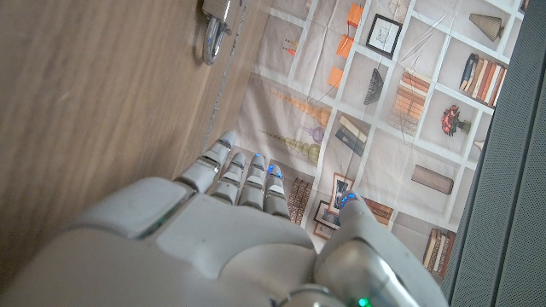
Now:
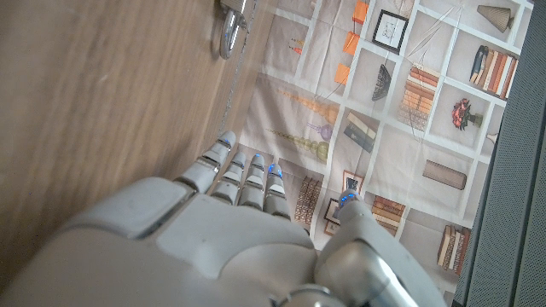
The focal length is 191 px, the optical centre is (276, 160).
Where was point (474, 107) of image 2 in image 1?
[463, 114]
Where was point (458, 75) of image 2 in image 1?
[449, 82]
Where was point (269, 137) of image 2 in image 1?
[260, 138]
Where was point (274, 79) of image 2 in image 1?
[267, 80]
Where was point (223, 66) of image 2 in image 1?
[208, 71]
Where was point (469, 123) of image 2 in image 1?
[458, 129]
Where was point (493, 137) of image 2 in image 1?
[480, 144]
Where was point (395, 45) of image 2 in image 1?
[388, 50]
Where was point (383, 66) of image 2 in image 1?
[376, 70]
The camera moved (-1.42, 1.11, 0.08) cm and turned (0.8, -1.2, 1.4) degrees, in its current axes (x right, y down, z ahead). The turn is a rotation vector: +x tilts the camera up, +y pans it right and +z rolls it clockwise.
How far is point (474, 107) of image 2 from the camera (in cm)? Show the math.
Match in image 1: (463, 114)
Lens distortion: small
Without the rotation = (463, 114) rotated by (-0.8, 1.2, -1.4) degrees = (469, 111)
Shift in x = 469 - 474 = -5 px, too small to triangulate
Depth by eye ≈ 63.7 cm
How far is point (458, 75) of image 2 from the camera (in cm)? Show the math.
Match in image 1: (449, 82)
Lens distortion: small, but non-square pixels can throw off triangulation
Depth by eye ≈ 63.0 cm
